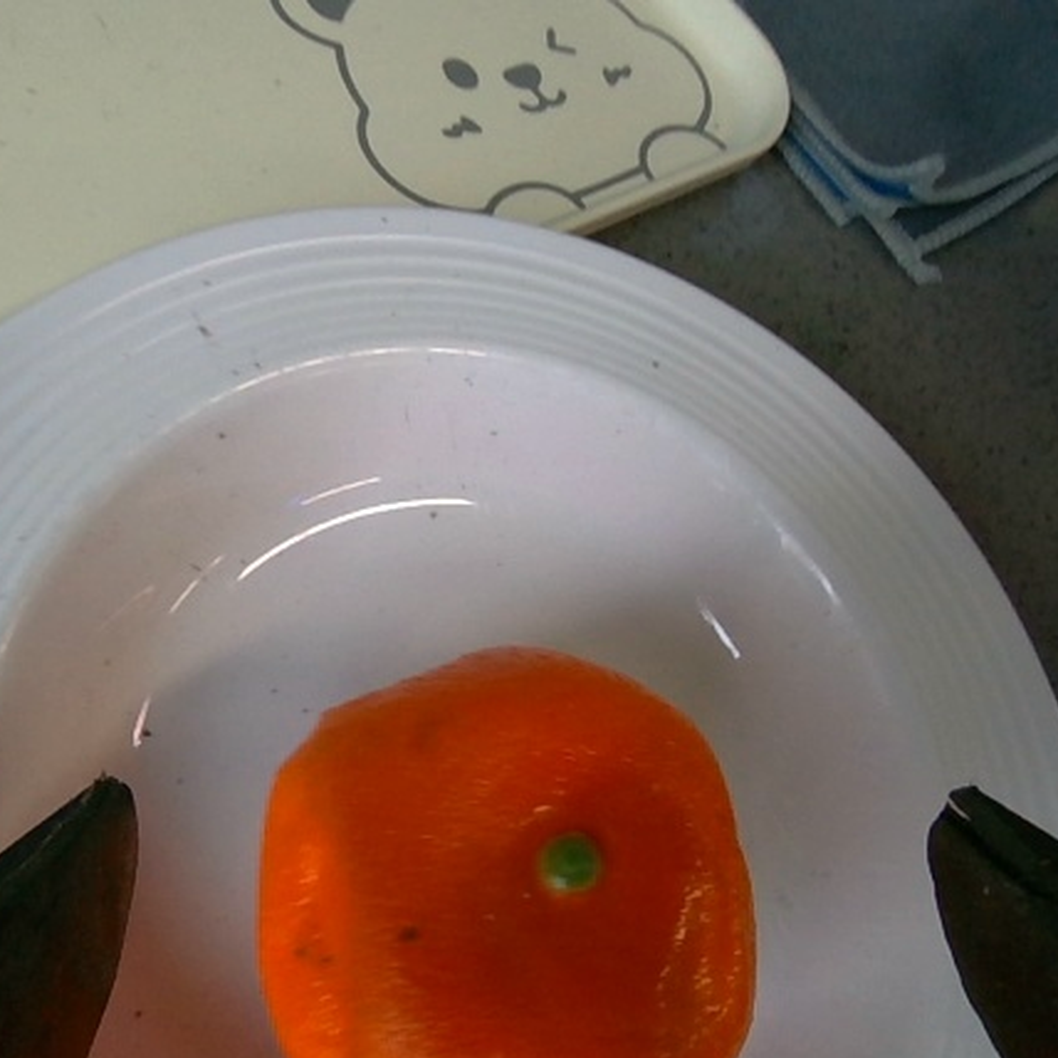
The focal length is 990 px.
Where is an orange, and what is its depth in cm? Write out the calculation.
Position in the image: (505, 933)
Edge pixels: (260, 917), (752, 917)
Apparent size = 752 - 260 = 492 px
Actual size ≈ 6.1 cm
Distance from the camera = focal length * actual size / apparent size = 990 * 6.1 / 492 = 12.3 cm
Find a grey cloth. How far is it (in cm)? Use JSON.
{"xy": [940, 110], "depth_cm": 28.5}
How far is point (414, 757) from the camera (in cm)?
12.2
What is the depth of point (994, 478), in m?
0.25
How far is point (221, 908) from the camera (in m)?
0.15
